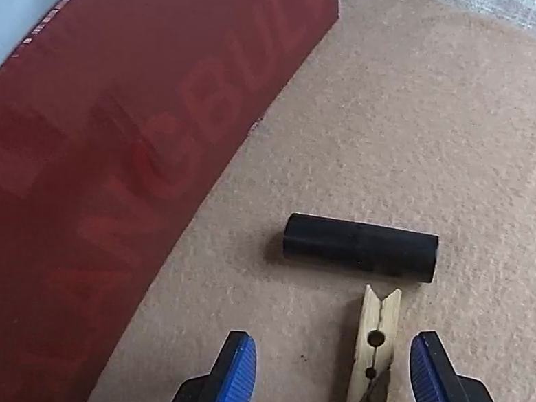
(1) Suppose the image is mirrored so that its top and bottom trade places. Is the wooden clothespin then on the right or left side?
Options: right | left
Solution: right
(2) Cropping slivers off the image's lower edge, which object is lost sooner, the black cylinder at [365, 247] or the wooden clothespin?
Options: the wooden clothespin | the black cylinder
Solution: the wooden clothespin
